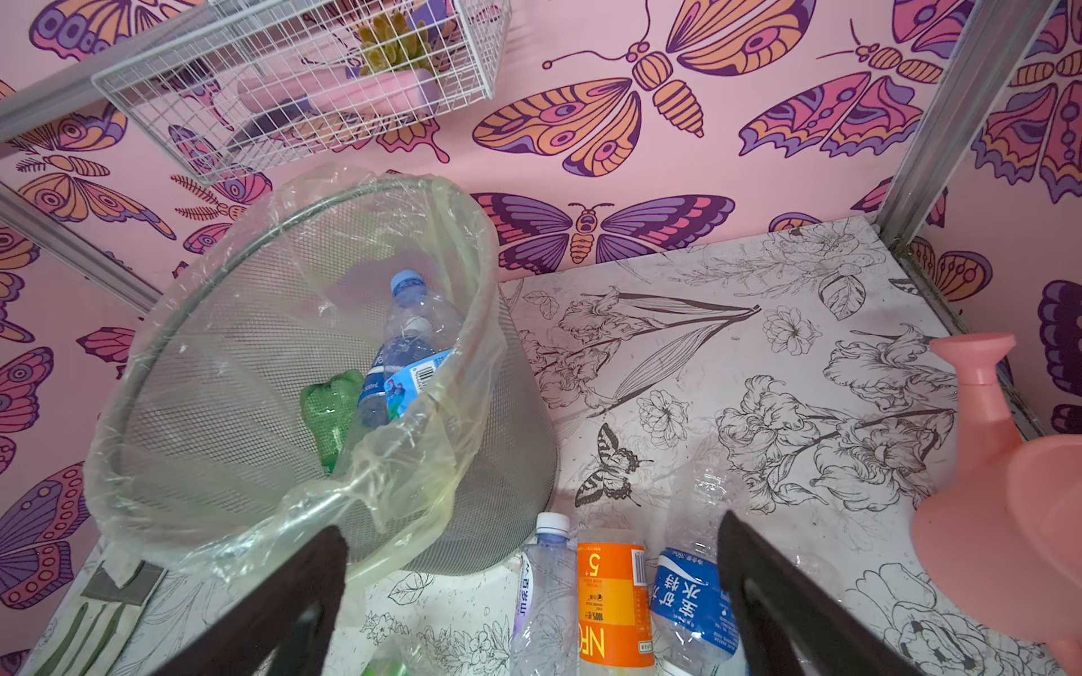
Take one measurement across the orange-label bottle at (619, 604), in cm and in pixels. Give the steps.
True size: about 5.5 cm
Opposite edges: (579, 606), (648, 604)
Size in pixels = sqrt((648 - 579)^2 + (606 - 604)^2) = 69 px
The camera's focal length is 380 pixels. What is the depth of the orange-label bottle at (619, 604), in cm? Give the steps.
Depth = focal length * true size / size in pixels = 380 * 5.5 / 69 = 30.3 cm
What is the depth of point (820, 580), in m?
0.317
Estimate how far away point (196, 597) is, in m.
0.465
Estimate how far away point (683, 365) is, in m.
0.458
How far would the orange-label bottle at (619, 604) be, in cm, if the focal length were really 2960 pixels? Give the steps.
Depth = focal length * true size / size in pixels = 2960 * 5.5 / 69 = 235.9 cm
